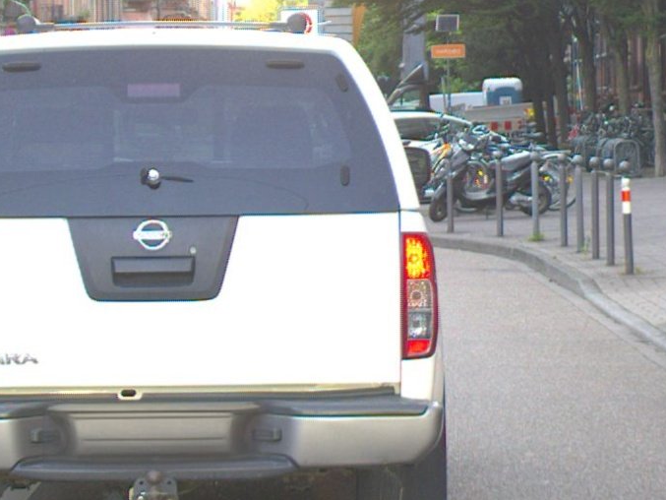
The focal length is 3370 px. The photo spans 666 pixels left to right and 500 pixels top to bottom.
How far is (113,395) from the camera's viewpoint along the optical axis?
390 inches

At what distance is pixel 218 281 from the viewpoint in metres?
9.81

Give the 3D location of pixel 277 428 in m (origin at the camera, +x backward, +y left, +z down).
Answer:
(-9.89, 0.16, 0.52)

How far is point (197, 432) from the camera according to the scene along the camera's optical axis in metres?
9.85

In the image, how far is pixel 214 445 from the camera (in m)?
9.87

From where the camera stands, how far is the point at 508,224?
38.9m

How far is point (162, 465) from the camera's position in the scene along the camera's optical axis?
984cm

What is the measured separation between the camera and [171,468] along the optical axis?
9888 mm

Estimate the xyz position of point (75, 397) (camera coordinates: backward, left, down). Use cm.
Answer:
(-987, 75, 43)

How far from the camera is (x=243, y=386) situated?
9.86 meters

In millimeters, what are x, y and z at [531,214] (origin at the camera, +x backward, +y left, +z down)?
(-37796, -2228, -396)

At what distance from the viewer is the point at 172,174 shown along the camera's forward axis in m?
9.88
